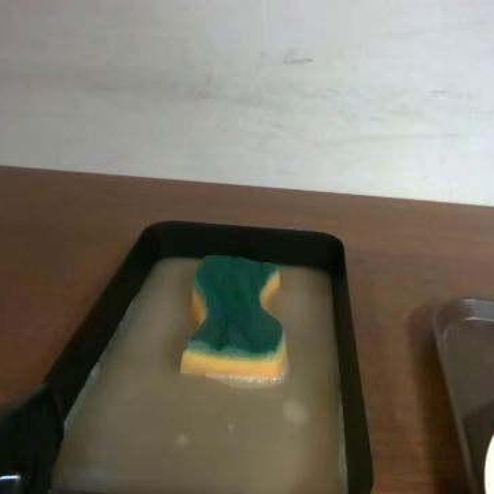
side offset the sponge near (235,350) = left 33 millimeters
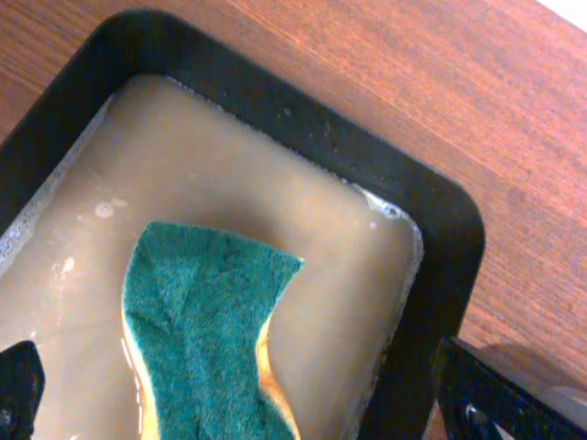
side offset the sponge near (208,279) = left 12 millimeters
